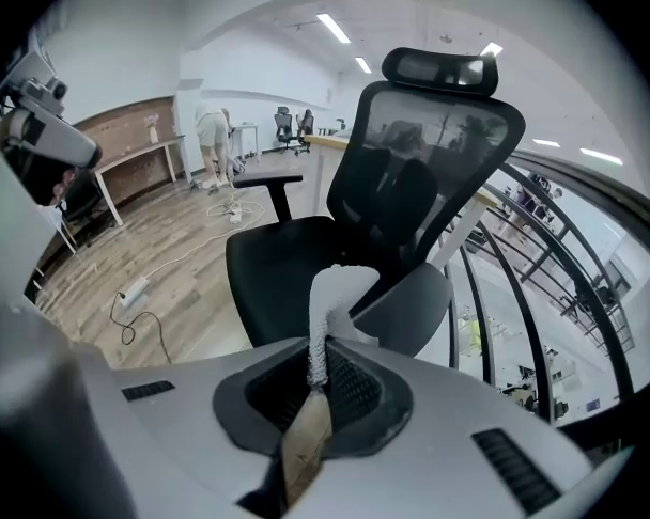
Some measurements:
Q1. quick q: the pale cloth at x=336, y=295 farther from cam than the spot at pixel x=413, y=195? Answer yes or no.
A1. no

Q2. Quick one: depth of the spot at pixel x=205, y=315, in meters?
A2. The spot at pixel x=205, y=315 sits about 0.720 meters away.

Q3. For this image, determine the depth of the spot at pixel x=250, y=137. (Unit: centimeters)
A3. About 285.4 centimeters from the camera.

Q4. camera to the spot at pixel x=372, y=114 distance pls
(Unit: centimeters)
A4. Estimated at 42.2 centimeters.

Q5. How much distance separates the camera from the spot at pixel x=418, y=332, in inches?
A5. Maybe 7.0 inches.

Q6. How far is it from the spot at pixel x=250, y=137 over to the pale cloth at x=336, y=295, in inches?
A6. 165.4 inches or so.

